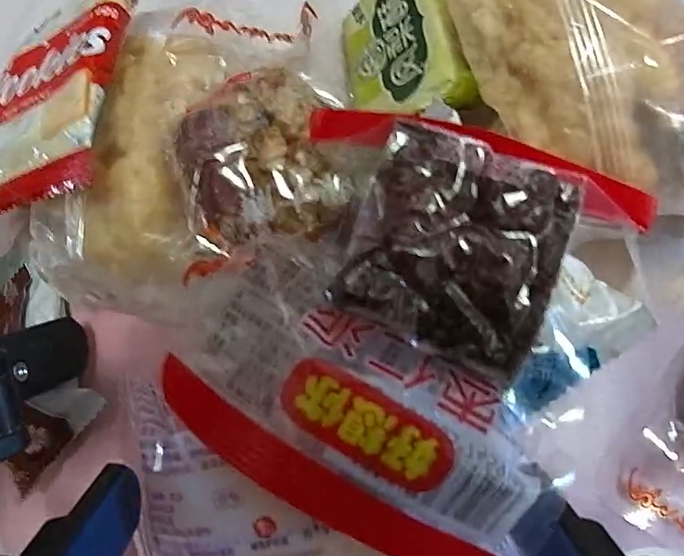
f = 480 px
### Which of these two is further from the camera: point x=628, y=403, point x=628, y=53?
Point x=628, y=403

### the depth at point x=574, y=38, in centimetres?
About 9.0 centimetres

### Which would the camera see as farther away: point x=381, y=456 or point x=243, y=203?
Point x=243, y=203

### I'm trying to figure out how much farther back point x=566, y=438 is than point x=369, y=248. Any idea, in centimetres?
About 3.0 centimetres

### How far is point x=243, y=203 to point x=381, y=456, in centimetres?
About 6.4 centimetres

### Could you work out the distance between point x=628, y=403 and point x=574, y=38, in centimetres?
About 9.7 centimetres

